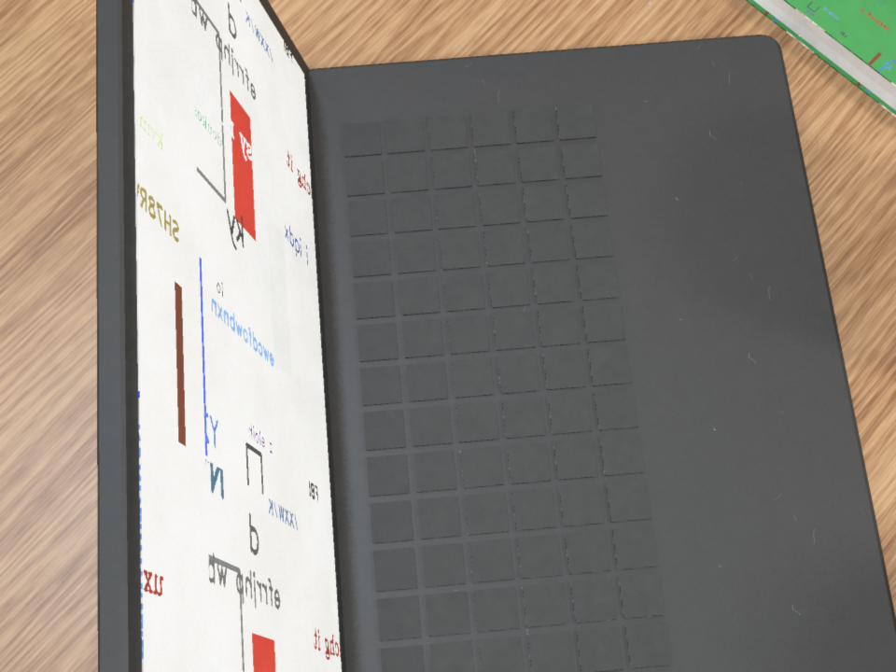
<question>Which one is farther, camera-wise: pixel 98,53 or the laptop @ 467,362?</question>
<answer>laptop @ 467,362</answer>
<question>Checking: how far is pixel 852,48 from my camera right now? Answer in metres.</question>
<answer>0.604</answer>
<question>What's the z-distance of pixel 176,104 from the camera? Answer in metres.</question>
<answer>0.426</answer>
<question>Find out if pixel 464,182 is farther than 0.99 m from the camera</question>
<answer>no</answer>
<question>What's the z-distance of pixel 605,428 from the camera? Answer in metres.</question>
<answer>0.550</answer>
